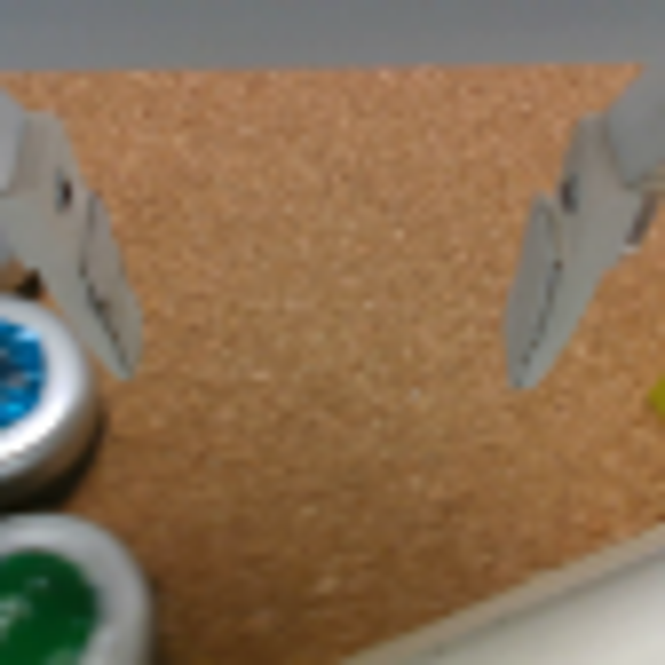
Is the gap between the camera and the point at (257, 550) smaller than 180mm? No.
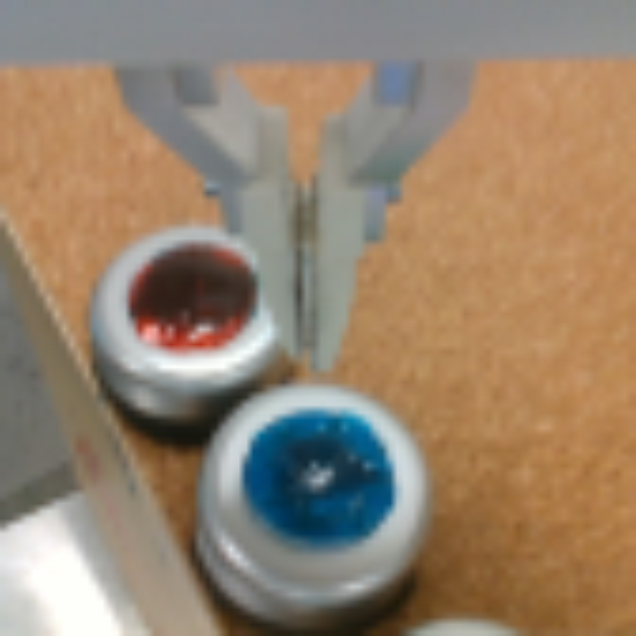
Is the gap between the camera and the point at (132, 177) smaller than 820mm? Yes.
